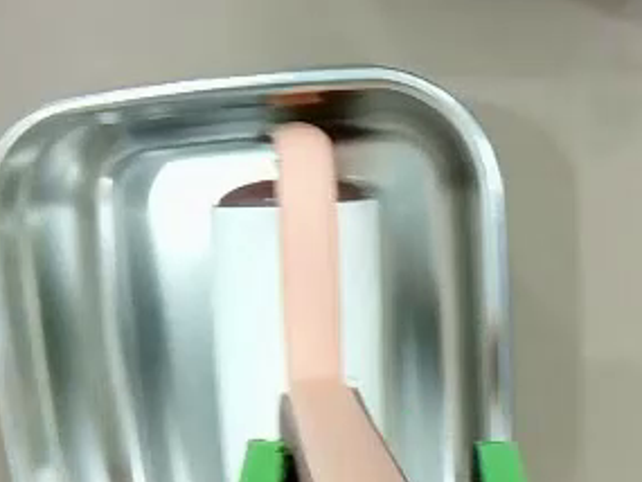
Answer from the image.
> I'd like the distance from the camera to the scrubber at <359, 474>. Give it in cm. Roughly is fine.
Around 13 centimetres.
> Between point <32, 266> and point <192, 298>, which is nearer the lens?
Point <32, 266>.
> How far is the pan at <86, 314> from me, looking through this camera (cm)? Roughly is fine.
Around 24 centimetres.
